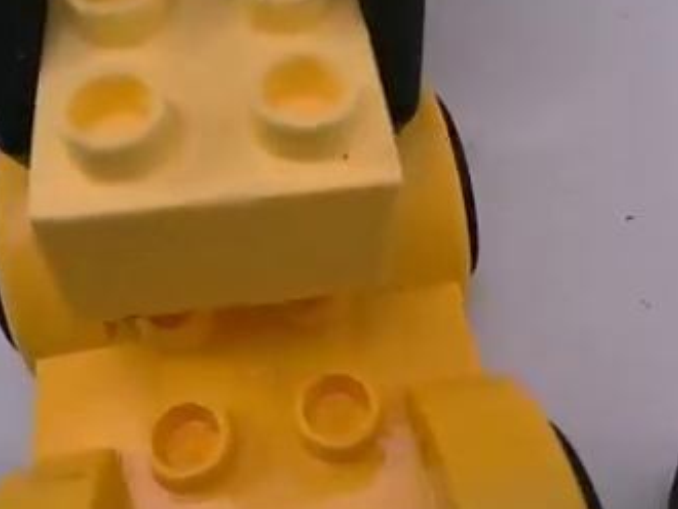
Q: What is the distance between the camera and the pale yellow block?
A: around 8 centimetres
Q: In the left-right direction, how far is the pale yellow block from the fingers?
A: 1 centimetre to the left
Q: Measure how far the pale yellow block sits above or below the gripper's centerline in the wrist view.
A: 5 centimetres up
